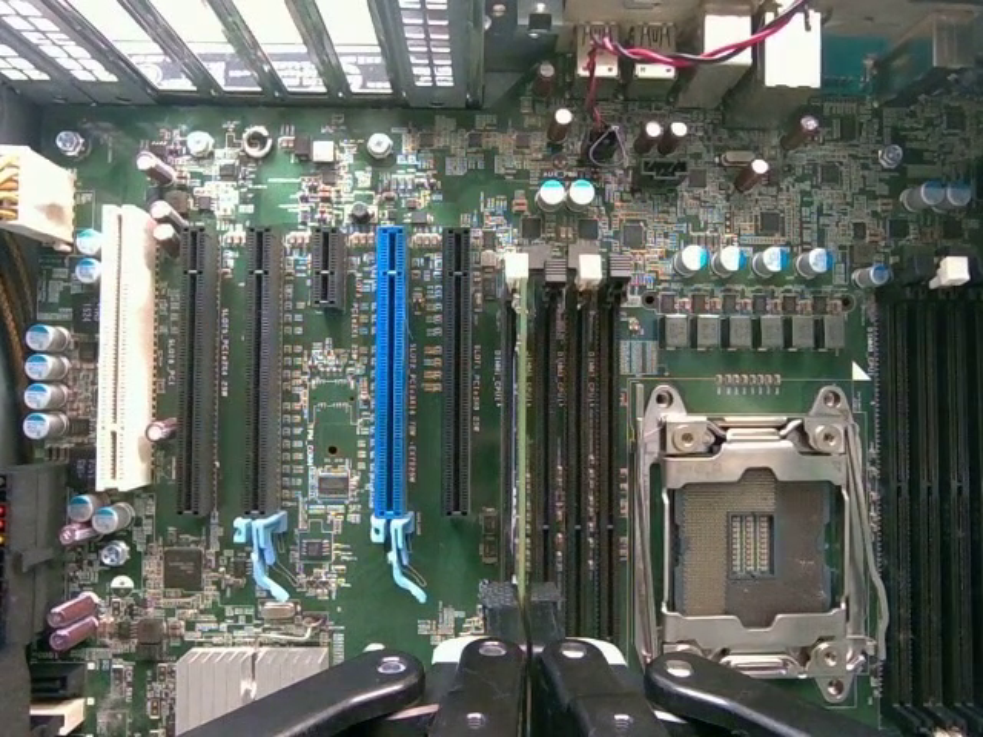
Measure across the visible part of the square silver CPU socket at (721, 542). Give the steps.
Physical span ≈ 7.9 cm
Edges: (632, 541), (867, 545)
Span in pixels = √((867 - 632)² + (545 - 541)²) = 235 px
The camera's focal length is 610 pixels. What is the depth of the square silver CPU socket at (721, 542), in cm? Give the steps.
Distance from the camera = focal length × physical span / span in pixels = 610 × 7.9 / 235 = 20.5 cm
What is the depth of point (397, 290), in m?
0.191
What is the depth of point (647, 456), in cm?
19.8
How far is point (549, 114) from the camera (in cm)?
20.3
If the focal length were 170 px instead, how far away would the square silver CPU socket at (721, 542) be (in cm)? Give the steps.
Distance from the camera = focal length × physical span / span in pixels = 170 × 7.9 / 235 = 5.7 cm
